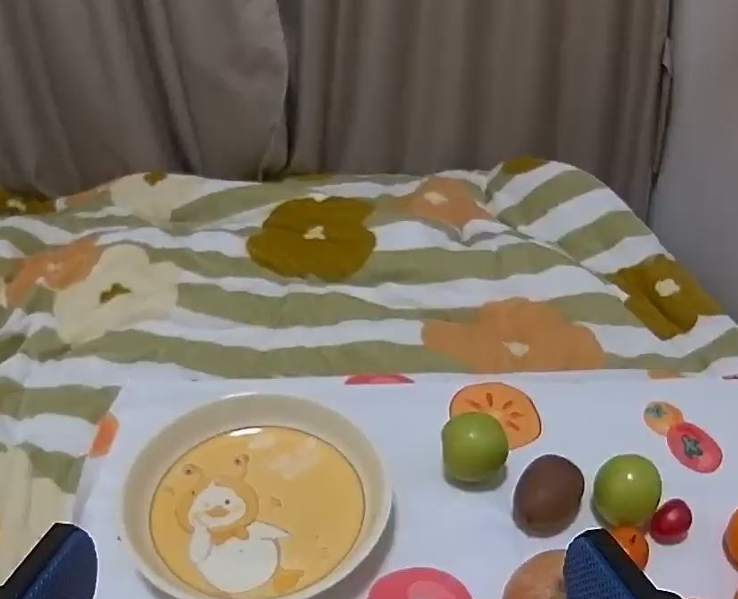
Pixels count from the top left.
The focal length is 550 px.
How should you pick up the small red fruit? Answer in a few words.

Pinch it gently from both sides.

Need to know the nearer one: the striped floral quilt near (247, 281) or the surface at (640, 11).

The striped floral quilt near (247, 281).

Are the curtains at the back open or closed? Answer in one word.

Closed

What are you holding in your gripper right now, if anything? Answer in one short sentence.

Nothing is held between the gripper's fingers.

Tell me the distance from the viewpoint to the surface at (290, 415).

~0.444 meters.

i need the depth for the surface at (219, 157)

~1.326 meters.

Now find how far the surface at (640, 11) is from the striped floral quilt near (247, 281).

~1.229 meters.

